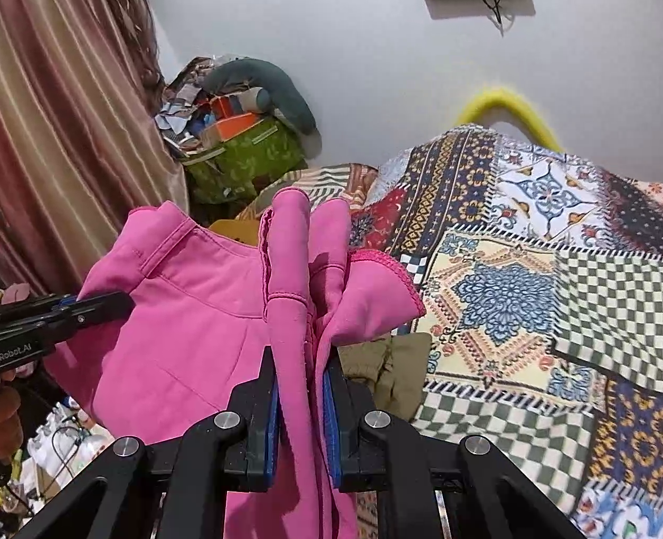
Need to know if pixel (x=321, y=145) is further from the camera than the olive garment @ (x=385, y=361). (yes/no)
yes
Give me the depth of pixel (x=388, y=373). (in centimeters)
Roughly 32.0 cm from the viewpoint.
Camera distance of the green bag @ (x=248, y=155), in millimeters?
I'd estimate 1370 mm.
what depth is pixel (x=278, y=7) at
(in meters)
About 1.133 m from the camera.
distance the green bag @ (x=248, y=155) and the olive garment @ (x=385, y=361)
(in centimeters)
I'd say 127.9 cm.
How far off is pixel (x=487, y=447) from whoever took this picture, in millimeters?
67 mm or so.
